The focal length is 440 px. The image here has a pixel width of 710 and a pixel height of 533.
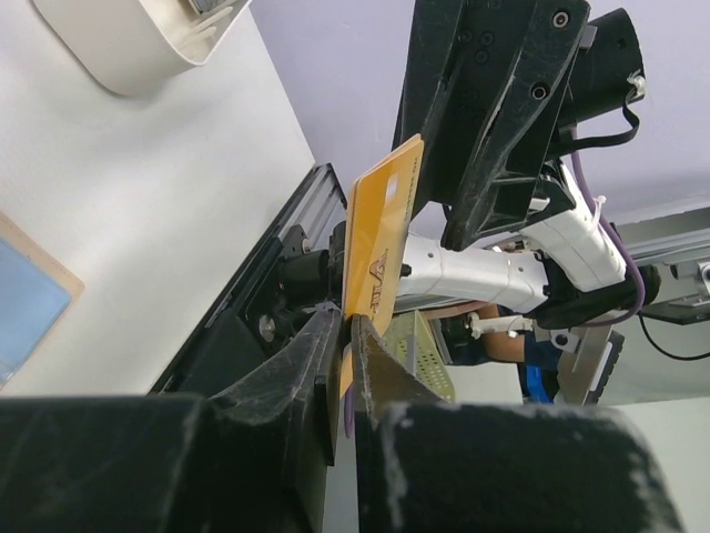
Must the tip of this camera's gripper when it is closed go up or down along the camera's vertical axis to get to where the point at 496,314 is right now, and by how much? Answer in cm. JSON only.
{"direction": "down", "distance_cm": 13.6}

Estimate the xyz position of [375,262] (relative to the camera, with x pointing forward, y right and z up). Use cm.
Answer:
(15.0, 0.5, 0.3)

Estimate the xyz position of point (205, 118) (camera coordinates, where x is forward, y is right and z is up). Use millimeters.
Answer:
(452, -161, 159)

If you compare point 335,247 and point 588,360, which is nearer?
point 335,247

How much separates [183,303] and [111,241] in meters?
0.080

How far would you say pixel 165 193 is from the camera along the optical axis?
37.5cm

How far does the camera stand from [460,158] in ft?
0.674

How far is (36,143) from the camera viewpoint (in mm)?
275

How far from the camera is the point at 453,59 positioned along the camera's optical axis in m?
0.193

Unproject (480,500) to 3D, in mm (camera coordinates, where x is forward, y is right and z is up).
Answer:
(29, 8, -16)

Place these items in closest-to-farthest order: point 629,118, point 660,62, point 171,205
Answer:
point 629,118 < point 171,205 < point 660,62

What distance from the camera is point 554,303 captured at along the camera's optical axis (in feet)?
1.668

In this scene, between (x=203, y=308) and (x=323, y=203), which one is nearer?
(x=203, y=308)

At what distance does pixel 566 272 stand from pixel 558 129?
226mm

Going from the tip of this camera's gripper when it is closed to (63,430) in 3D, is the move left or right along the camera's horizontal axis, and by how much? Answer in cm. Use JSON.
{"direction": "left", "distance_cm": 1.8}

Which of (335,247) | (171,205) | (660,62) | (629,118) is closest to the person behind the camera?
(629,118)

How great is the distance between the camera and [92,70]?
1.050 ft

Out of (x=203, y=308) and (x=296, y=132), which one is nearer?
(x=203, y=308)

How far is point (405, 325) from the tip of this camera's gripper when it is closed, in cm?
62.9

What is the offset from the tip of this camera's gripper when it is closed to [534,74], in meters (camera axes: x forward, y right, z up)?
(0.031, 0.078, 0.098)

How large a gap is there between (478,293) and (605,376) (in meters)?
0.341

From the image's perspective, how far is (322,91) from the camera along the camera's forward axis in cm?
69.0

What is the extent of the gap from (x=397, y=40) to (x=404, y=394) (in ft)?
2.176

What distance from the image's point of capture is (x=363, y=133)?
0.722 m

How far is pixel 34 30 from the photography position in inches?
11.49

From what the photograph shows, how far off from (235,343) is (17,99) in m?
0.251

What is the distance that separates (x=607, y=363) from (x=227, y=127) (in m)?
0.647
